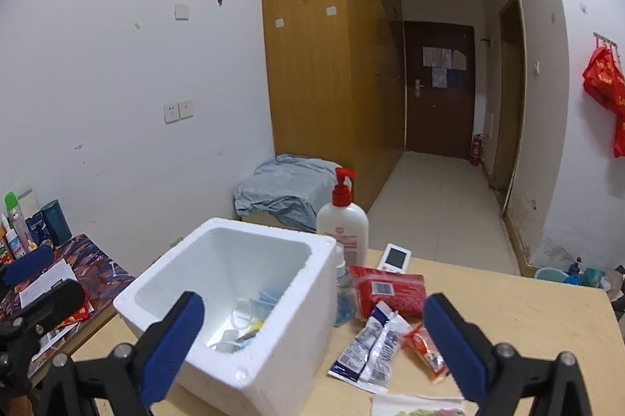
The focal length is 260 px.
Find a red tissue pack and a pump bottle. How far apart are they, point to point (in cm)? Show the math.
Red tissue pack: at (387, 289), depth ≈ 34.1 cm
Pump bottle: at (343, 226), depth ≈ 37.8 cm
Difference in the image plane ≈ 10.3 cm
Depth difference = 37.8 - 34.1 = 3.7 cm
Total distance = √(difference in the image plane² + depth difference²) = √(10.3² + 3.7²) = 10.9 cm
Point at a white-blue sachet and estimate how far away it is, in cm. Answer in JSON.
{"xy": [375, 349], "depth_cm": 29.6}
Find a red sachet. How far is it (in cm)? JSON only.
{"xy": [426, 351], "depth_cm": 28.0}
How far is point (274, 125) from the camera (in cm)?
177.1
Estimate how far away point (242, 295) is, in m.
0.36
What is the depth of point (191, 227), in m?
1.29
